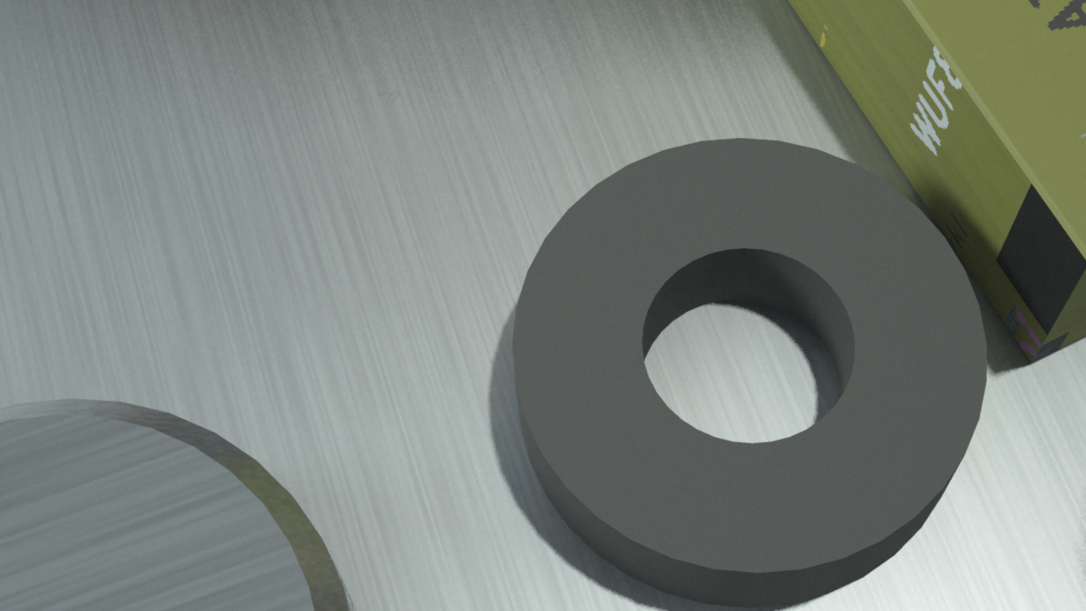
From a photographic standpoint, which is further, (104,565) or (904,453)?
(904,453)

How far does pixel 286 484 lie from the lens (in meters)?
0.277

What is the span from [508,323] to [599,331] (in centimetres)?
2.6

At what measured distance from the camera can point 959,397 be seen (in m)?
0.260

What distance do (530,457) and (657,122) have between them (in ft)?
0.216

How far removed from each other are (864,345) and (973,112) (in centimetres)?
3.8

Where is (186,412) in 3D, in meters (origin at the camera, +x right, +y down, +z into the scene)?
(-0.057, 0.017, 0.283)

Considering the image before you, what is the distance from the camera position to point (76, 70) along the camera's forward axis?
311mm

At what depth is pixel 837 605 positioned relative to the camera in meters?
0.267

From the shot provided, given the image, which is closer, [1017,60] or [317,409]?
[1017,60]

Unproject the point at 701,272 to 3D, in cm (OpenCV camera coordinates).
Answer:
(2.5, -0.5, 27.6)

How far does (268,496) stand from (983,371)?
0.350 ft

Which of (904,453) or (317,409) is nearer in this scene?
(904,453)

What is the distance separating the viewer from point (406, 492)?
0.906 ft

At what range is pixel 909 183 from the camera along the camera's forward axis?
0.973 feet

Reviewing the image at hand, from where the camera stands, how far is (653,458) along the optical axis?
0.257 m

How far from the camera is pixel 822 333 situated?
0.282 meters

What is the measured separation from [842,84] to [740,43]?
0.063 feet

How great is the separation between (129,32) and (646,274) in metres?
0.109

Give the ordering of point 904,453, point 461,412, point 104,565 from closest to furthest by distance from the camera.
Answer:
point 104,565, point 904,453, point 461,412

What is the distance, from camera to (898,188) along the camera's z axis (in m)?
0.296

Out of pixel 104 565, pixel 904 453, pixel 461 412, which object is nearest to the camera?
pixel 104 565

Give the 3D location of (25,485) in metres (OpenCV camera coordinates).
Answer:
(-0.071, 0.025, 0.241)
